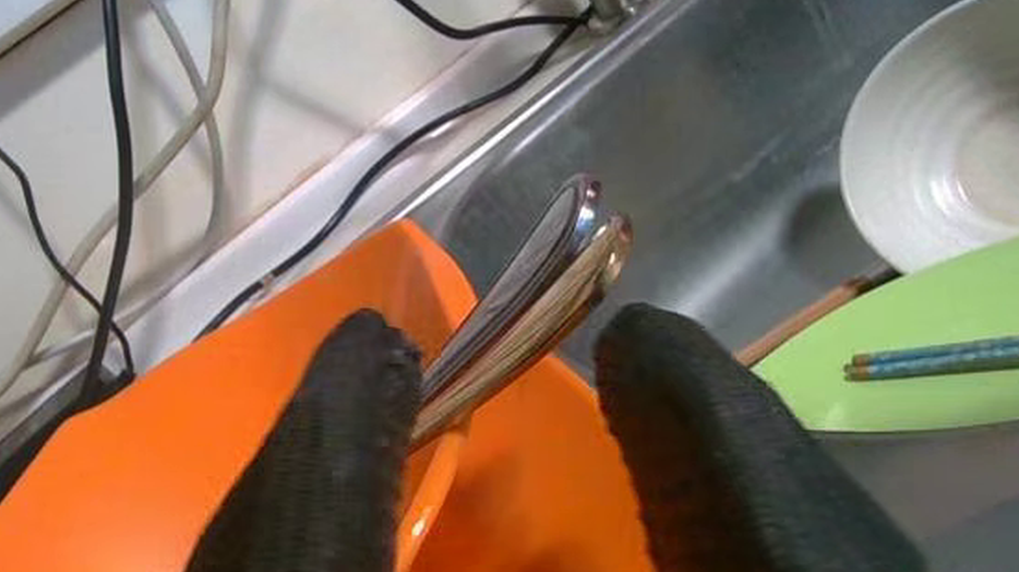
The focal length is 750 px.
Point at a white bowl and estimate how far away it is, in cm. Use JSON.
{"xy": [935, 152], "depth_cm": 41.4}
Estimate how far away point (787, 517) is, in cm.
6.2
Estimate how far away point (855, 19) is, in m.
0.482
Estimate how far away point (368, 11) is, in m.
0.492
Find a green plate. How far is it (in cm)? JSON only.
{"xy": [971, 297], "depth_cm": 35.3}
